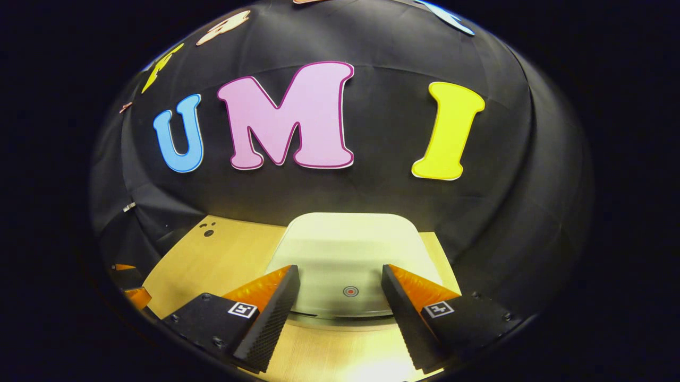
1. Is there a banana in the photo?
No, there isn't.
2. Estimate the distance between the camera and the surface at (472, 210). Round it.
About 48 centimeters.
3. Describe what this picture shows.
A fisheye view shows two gripper fingers in front of a pale, rounded flat object on a wooden surface, with colourful cut-out letters on a black backdrop behind it.
4. How distant is the surface at (337, 68) from the point at pixel (350, 254)? Round it.
About 38 centimeters.
5. I want to know how far the surface at (355, 218) is from the camera. Round it.
About 27 centimeters.
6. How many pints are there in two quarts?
There are four pints in two quarts.
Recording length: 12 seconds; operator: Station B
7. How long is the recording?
The recording is 12 seconds long.
